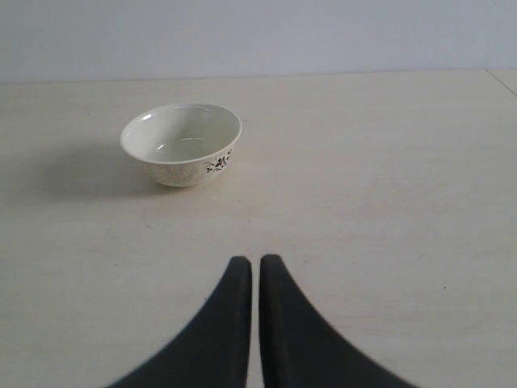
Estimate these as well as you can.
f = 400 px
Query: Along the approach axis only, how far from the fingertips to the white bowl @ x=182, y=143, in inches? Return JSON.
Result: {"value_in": 14.0}
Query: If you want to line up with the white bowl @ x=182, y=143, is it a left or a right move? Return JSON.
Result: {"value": "left"}
